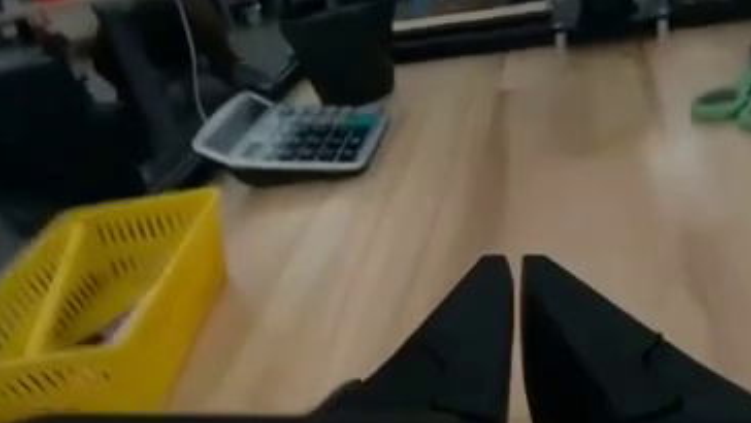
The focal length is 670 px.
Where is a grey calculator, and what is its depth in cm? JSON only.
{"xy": [283, 143], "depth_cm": 57.2}
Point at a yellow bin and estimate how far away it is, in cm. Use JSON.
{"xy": [114, 283], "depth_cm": 44.7}
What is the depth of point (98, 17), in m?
2.697
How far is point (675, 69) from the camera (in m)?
0.619
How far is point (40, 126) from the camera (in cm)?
215.3
